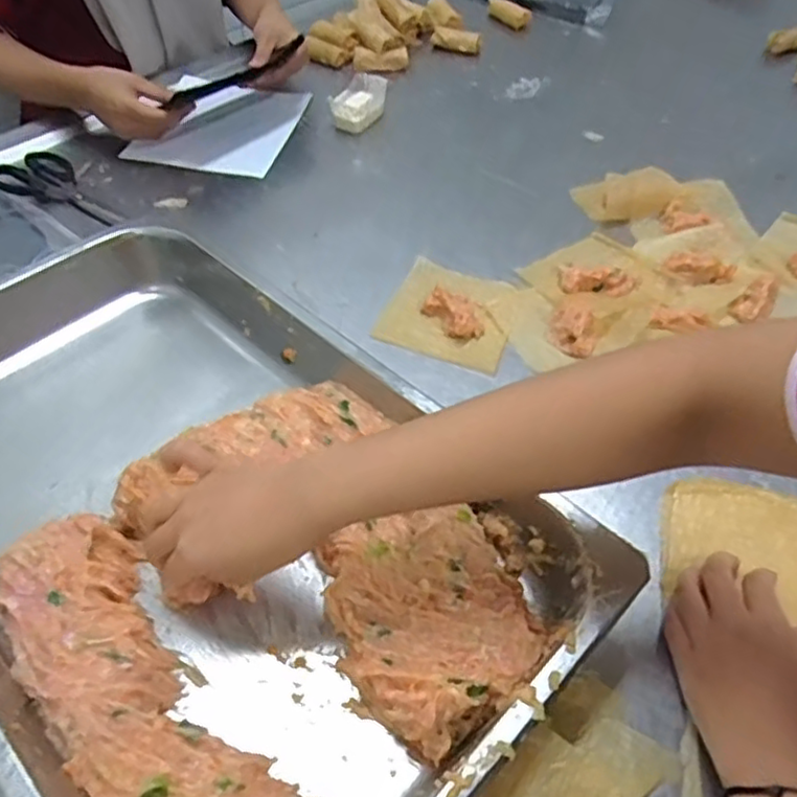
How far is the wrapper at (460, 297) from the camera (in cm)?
64.5
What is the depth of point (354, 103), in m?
0.849
